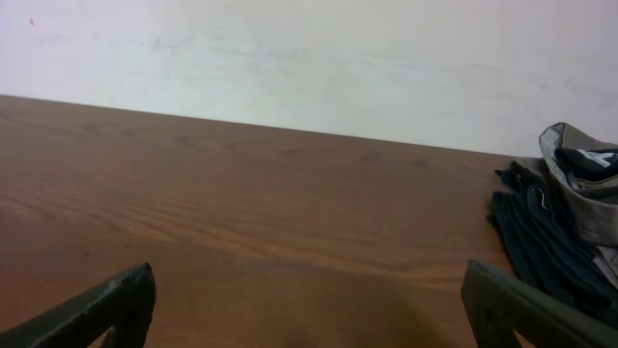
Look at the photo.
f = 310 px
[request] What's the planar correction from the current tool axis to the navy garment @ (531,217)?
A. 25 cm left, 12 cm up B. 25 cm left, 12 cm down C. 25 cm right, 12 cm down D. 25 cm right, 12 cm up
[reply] C
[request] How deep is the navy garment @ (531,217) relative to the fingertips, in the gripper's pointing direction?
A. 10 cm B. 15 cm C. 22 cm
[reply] C
